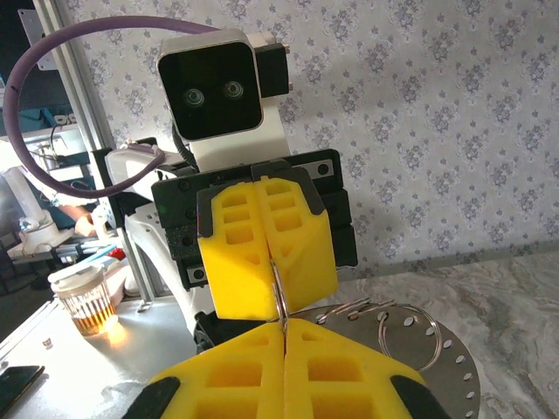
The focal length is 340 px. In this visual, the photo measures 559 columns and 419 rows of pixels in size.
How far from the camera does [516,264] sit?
662mm

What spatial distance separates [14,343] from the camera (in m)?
0.702

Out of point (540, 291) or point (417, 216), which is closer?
point (540, 291)

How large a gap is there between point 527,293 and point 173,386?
0.690 meters

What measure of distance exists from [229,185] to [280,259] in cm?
5.7

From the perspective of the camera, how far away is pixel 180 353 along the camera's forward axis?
59.0cm

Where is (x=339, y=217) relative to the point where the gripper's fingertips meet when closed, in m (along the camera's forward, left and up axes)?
(0.094, -0.031, 0.031)

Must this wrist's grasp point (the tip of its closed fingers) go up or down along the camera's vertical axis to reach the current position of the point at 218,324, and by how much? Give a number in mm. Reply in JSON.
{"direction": "down", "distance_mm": 105}

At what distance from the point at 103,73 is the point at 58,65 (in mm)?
77

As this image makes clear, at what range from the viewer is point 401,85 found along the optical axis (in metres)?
0.635

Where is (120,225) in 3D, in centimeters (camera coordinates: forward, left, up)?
(49.1, 23.2, -2.3)

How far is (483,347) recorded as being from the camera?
0.489 meters

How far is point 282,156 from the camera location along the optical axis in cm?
19.6

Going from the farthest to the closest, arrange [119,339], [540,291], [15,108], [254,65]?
[119,339] → [540,291] → [15,108] → [254,65]

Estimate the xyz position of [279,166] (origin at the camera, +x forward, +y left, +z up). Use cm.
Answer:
(16.6, 0.1, 2.1)

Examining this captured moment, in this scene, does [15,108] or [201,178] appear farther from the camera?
[15,108]

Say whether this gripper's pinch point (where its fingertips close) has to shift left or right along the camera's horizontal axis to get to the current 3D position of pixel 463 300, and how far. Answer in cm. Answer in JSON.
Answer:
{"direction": "right", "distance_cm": 31.8}

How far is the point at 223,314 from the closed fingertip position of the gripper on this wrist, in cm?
4.3

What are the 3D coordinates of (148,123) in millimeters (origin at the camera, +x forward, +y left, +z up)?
(673, 263, 171)

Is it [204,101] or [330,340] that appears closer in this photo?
[330,340]

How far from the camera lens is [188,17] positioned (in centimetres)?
60.7

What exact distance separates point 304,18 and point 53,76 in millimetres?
557

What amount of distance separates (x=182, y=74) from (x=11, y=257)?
136.4 cm

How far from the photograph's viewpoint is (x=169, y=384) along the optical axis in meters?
0.062

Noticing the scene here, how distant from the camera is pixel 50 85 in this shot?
736 millimetres

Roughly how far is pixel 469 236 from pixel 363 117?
35.5cm

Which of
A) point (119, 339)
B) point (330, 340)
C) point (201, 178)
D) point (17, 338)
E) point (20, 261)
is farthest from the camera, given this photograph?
point (20, 261)
